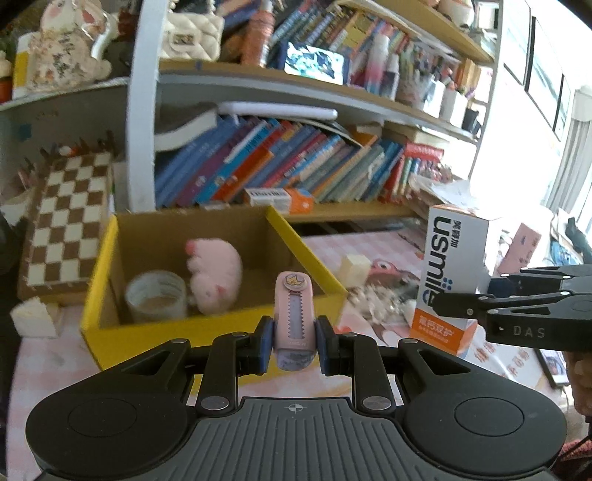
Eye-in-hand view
Pixel [293, 174] is at a depth of 61.2 centimeters.
Relative to the camera, pixel [180, 141] sits at a depth of 42.4 centimeters.
Pixel [466, 174] sits 78.8 centimeters from the camera.
The depth of pixel [163, 105] is 55.7 centimeters.
The distance separating pixel [163, 105] and pixel [293, 174] is roughly 38.2 centimeters.
Pixel [466, 174] and pixel [72, 243] are 105.8 centimeters apart.
